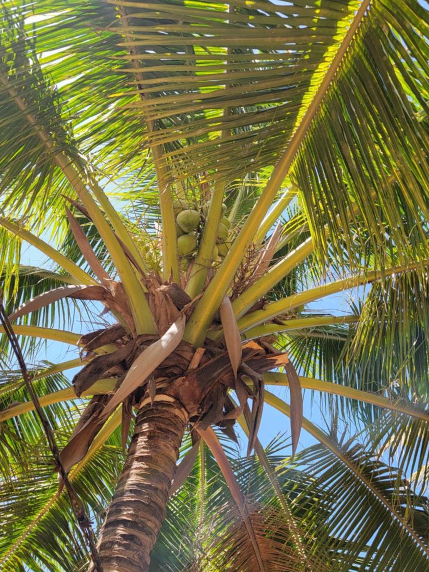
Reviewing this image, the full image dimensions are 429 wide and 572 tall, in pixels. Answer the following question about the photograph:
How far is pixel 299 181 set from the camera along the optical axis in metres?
3.14

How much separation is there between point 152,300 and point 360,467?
2.49 meters

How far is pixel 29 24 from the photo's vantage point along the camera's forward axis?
3057mm

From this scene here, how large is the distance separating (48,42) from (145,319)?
1.42 m

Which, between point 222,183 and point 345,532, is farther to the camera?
point 345,532

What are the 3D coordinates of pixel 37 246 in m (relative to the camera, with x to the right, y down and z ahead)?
(-1.10, -0.25, 4.40)

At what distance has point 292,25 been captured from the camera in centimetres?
241

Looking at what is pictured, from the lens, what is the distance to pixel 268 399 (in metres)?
4.99

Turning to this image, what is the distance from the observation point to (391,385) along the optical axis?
4334 mm

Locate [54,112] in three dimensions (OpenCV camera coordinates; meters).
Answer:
(-0.75, -0.82, 3.33)

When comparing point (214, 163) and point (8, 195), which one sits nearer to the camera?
point (214, 163)

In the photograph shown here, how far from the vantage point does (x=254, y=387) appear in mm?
3729

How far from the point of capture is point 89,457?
17.1 feet

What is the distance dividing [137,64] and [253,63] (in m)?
0.59

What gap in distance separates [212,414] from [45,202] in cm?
150

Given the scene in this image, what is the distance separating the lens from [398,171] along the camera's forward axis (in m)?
2.86

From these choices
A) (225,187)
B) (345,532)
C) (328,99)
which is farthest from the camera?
(345,532)

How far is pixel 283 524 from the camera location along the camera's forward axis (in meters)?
4.98

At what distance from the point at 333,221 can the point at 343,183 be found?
8.8 inches

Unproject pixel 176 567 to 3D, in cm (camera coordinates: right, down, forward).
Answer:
(-28, 207, 508)

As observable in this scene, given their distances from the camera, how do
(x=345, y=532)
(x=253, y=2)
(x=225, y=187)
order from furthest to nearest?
(x=345, y=532) → (x=225, y=187) → (x=253, y=2)

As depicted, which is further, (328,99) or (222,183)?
(222,183)

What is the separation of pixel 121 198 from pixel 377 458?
2.76m
